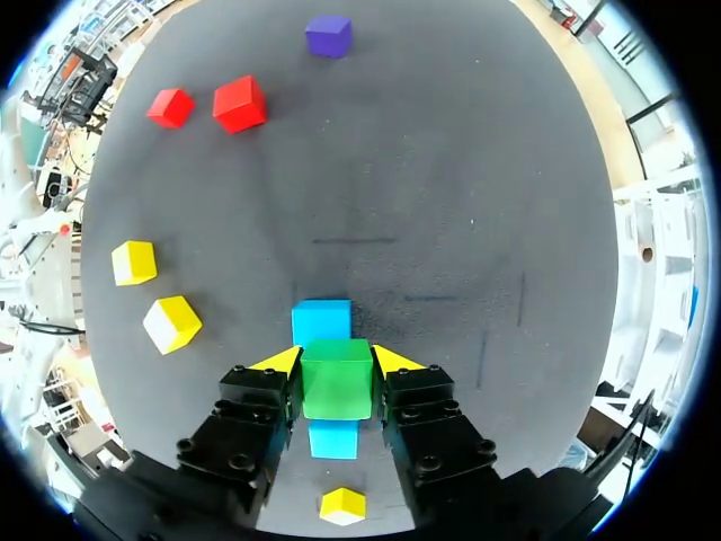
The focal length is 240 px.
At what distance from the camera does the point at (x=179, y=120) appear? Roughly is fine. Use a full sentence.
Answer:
The camera sees the point at (x=179, y=120) at a depth of 15 centimetres.
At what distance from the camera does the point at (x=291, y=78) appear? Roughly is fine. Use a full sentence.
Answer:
The camera sees the point at (x=291, y=78) at a depth of 15 centimetres.
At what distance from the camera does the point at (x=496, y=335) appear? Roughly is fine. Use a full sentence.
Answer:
The camera sees the point at (x=496, y=335) at a depth of 14 centimetres.
